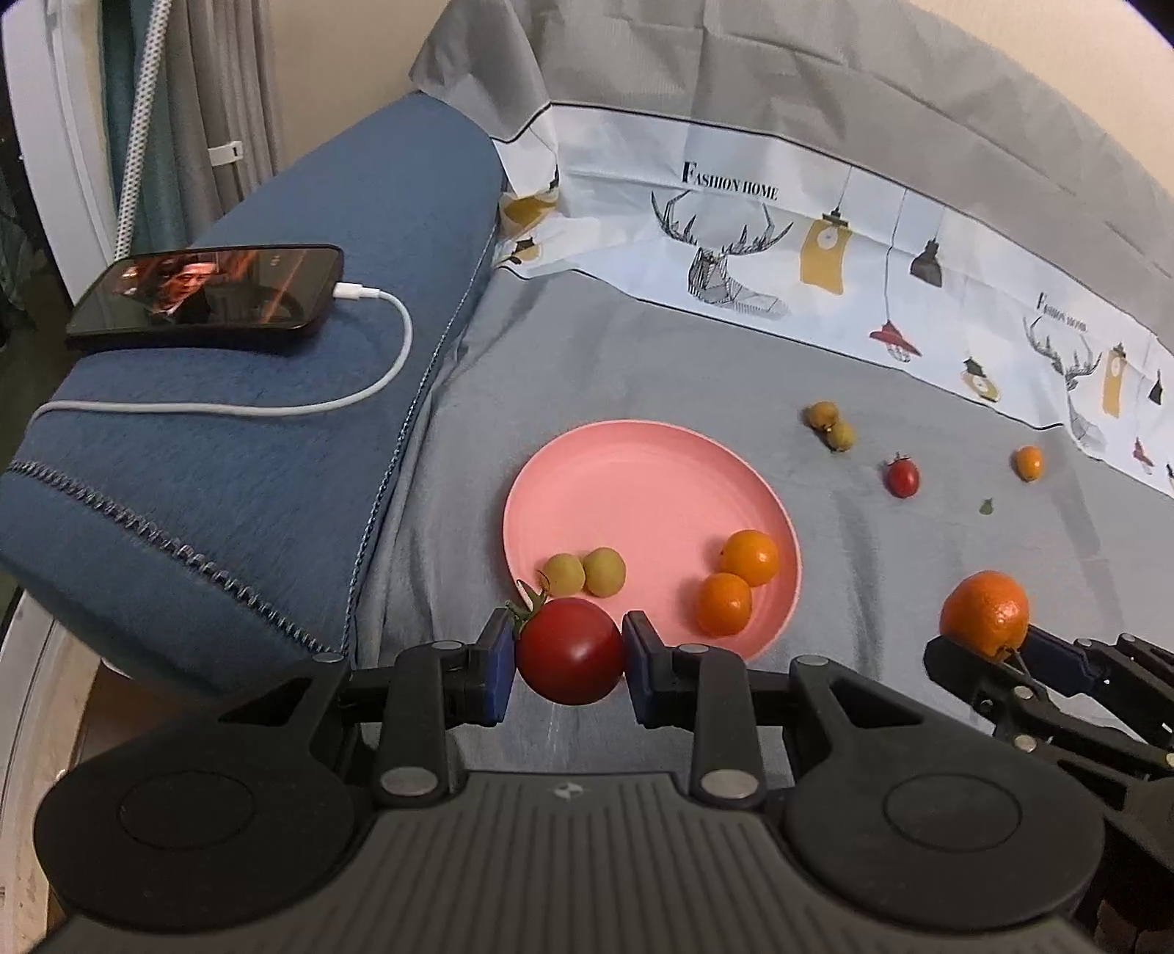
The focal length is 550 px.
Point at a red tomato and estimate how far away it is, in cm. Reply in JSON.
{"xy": [569, 650], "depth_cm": 13.0}
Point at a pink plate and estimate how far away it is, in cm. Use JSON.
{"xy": [662, 494], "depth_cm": 38.8}
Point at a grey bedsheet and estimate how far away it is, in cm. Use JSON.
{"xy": [556, 352], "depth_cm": 46.7}
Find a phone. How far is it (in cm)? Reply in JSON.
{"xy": [266, 296], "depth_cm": 22.8}
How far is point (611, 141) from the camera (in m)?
0.561
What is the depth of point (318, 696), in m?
0.078
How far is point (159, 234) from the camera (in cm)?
53.4
